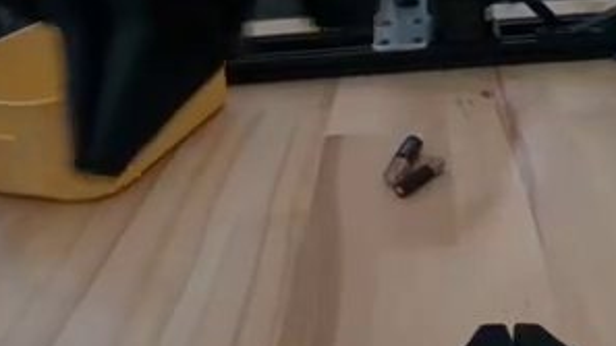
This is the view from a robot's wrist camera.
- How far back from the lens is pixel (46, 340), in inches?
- Around 14.5 in
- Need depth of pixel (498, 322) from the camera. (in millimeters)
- Around 315 mm
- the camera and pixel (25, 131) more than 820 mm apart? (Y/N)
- N
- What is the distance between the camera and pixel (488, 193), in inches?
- Around 16.4 in
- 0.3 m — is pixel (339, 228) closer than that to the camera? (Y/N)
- N
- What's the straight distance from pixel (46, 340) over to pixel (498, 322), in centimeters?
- Around 23.0 cm
